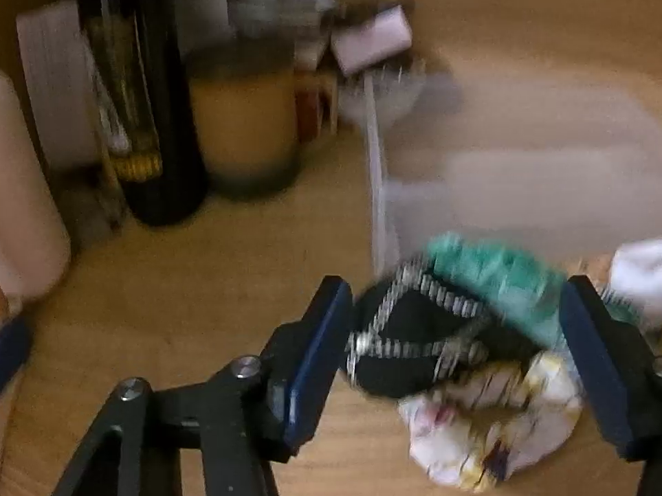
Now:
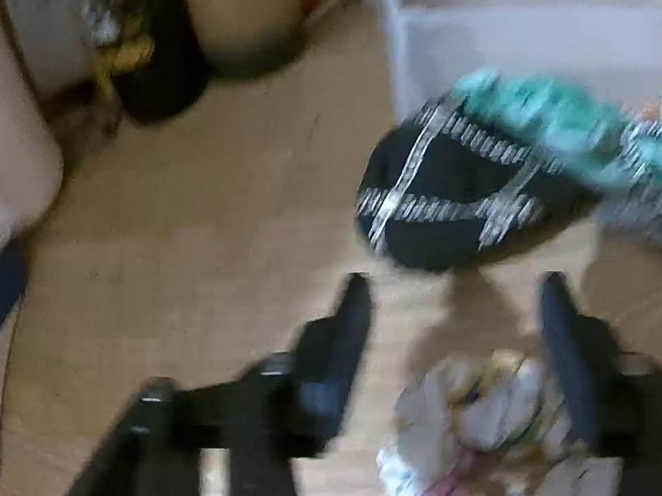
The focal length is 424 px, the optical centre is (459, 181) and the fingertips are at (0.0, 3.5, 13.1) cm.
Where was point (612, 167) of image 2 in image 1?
[552, 321]
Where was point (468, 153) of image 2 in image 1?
[433, 306]
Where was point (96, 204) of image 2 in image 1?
[100, 293]
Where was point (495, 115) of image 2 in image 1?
[458, 274]
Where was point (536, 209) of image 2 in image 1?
[481, 351]
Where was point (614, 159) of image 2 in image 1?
[554, 315]
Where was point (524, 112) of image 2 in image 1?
[482, 272]
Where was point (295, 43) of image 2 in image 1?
[290, 171]
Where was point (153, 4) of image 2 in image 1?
[164, 123]
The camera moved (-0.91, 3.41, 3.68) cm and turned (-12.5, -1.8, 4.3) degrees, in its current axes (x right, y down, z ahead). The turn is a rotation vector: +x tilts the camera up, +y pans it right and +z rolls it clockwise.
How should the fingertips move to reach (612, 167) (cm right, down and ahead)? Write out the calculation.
Same point in image 1: (552, 321)
Lens distortion: too large to triangulate
Estimated depth ≈ 16.9 cm
Right of the camera ≈ 6.4 cm
Down from the camera ≈ -0.6 cm
From the fingertips = (right, down, depth) − fingertips = (6.4, -0.6, 16.9) − (0.0, 3.5, 13.1) = (6.4, -4.1, 3.8) cm
Would closing now pinch that exact spot? no
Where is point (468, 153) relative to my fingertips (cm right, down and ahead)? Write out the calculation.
Same point in image 1: (433, 306)
Lens distortion: too large to triangulate
Estimated depth ≈ 17.8 cm
Right of the camera = (x − centre x) × depth ÷ focal length = (468 − 459) × 17.8 ÷ 424 = 0.4 cm
Down from the camera = (y − centre y) × depth ÷ focal length = (153 − 181) × 17.8 ÷ 424 = -1.2 cm
From the fingertips = (right, down, depth) − fingertips = (0.4, -1.2, 17.8) − (0.0, 3.5, 13.1) = (0.4, -4.7, 4.7) cm
Would closing now pinch that exact spot? no
